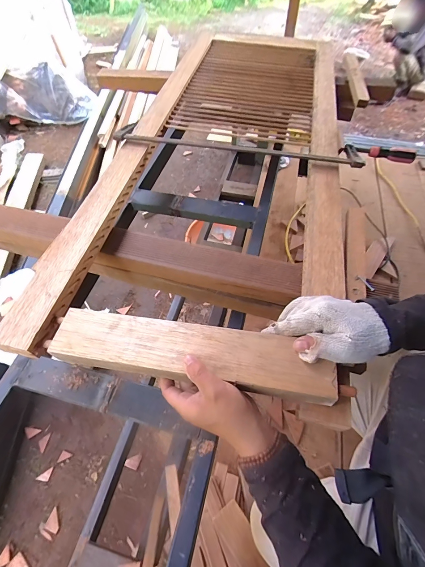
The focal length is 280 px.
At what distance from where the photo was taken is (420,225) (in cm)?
119.2

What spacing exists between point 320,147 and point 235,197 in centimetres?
74.5

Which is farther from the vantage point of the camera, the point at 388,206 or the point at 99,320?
the point at 388,206

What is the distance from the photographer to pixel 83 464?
53.88 inches

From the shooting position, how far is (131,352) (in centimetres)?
37.8

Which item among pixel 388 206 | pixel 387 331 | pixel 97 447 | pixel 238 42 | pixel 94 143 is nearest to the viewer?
pixel 387 331

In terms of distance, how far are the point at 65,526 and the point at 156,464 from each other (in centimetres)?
44.1

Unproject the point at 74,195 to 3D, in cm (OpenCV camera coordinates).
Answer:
(-102.7, -65.4, 211.3)

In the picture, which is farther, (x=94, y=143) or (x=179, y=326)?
(x=94, y=143)

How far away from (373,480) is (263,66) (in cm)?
112.5

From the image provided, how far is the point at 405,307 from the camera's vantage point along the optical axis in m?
0.363

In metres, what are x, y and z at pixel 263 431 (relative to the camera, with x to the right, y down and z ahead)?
(0.061, 0.175, 0.336)

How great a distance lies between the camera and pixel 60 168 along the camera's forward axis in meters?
2.451

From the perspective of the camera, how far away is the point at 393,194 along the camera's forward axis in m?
1.322

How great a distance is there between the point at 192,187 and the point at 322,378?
7.442ft

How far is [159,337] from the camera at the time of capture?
38.8 centimetres

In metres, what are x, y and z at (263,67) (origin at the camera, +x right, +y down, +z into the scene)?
(0.167, -0.710, 0.936)

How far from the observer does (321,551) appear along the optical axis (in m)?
0.296

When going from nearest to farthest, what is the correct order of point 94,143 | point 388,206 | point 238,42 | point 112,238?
point 112,238 < point 238,42 < point 388,206 < point 94,143

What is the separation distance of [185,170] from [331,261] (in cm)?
234.5

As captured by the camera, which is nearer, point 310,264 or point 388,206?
point 310,264

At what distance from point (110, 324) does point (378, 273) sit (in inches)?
39.10

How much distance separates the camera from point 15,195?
2.169 meters
